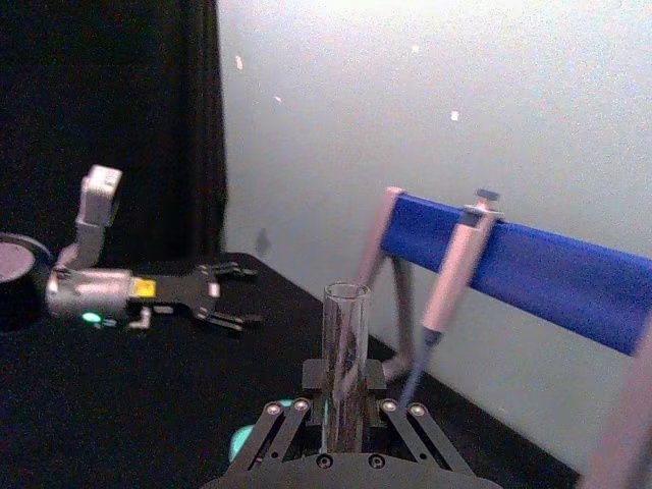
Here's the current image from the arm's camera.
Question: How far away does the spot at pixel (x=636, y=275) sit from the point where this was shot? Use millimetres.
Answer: 280 mm

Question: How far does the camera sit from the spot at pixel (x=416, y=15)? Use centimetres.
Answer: 53.2 cm

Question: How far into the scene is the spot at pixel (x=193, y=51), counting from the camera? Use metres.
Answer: 0.971 m

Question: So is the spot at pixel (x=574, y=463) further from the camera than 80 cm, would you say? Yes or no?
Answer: no

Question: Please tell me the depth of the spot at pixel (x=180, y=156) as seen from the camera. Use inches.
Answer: 40.4 in

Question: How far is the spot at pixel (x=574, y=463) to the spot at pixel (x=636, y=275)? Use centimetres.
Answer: 27.8 cm

